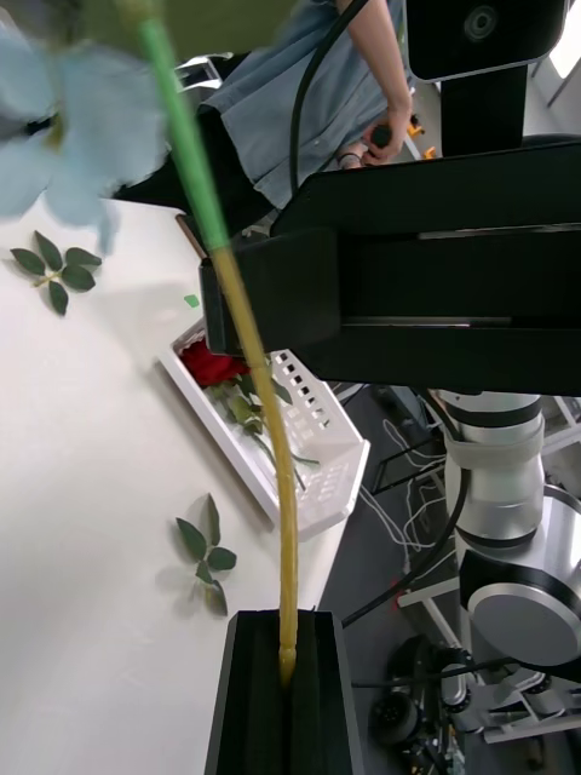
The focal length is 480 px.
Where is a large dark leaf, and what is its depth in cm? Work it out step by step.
Location: (194, 541)
Opposite edges: (183, 519), (203, 558)
Apparent span = sqrt((203 - 183)^2 + (558 - 519)^2) = 44 px
Physical span: about 5.1 cm
Distance = focal length * physical span / apparent span = 480 * 5.1 / 44 = 55.6 cm
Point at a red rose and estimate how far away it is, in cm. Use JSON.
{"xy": [205, 367], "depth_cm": 69.0}
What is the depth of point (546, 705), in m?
1.944
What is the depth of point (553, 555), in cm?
35.2
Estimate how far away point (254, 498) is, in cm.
72.2
